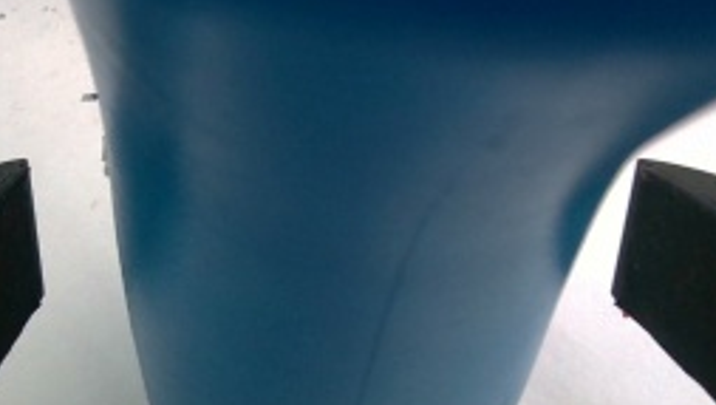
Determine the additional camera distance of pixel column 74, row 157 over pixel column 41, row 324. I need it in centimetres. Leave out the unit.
3.4
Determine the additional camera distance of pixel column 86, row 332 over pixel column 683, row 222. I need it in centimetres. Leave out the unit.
6.6
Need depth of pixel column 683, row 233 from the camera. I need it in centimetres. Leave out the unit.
8.8
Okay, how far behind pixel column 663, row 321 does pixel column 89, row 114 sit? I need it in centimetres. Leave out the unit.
10.6
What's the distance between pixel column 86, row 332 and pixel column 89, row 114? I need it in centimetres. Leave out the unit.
8.1
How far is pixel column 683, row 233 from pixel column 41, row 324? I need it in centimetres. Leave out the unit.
14.3
